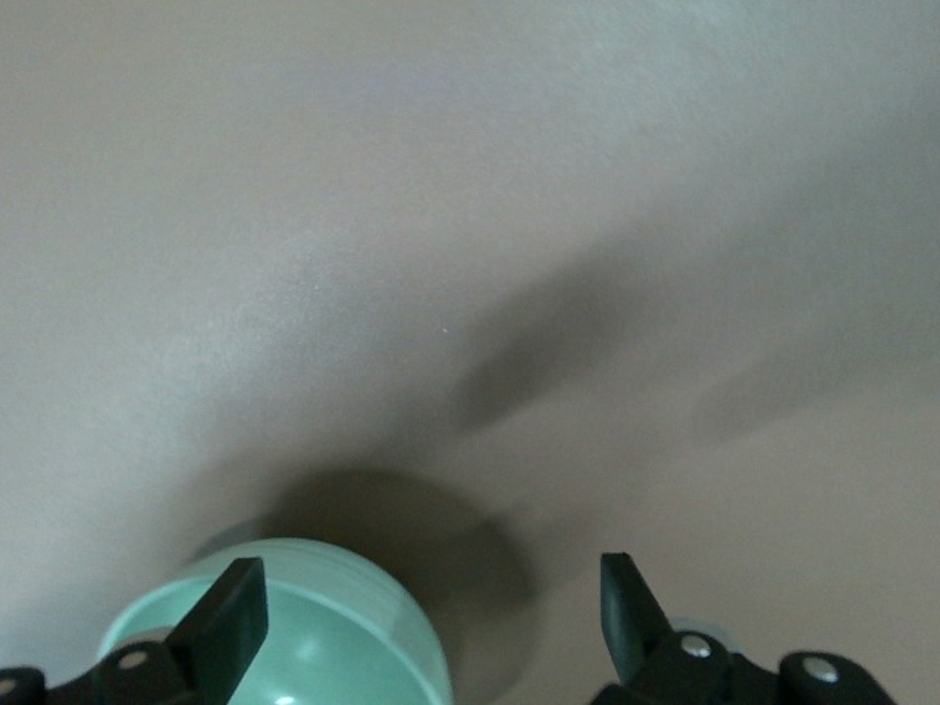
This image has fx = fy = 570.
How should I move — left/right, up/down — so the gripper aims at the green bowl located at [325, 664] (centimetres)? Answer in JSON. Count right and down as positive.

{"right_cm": -5, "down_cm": 8}

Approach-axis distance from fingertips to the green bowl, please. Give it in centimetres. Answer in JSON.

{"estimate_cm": 7}

